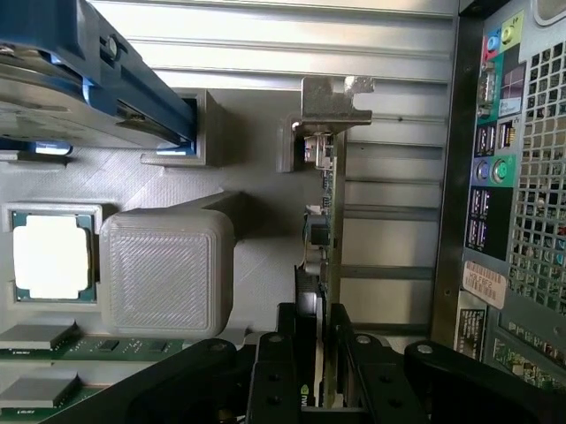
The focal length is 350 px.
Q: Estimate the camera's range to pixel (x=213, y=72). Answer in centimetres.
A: about 21.5cm
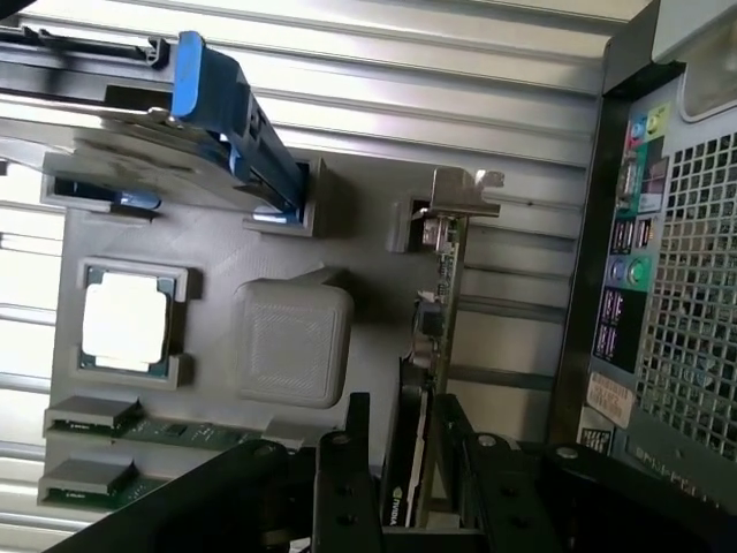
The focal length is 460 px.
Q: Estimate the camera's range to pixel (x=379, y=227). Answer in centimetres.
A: about 24.6cm
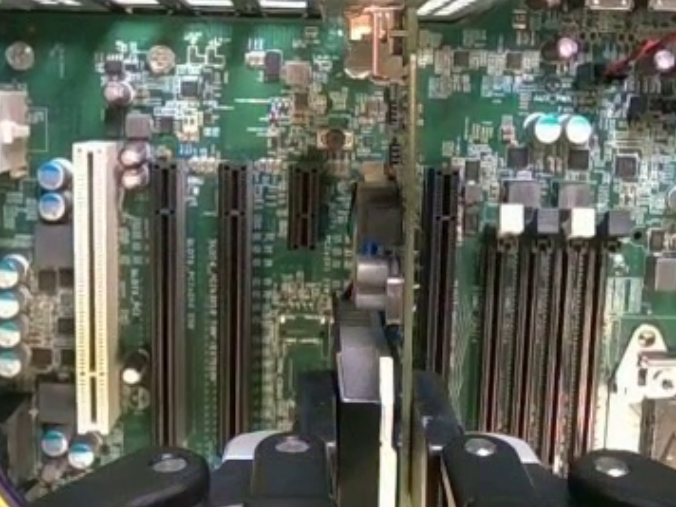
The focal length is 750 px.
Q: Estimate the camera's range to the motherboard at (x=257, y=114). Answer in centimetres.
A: about 22.1cm
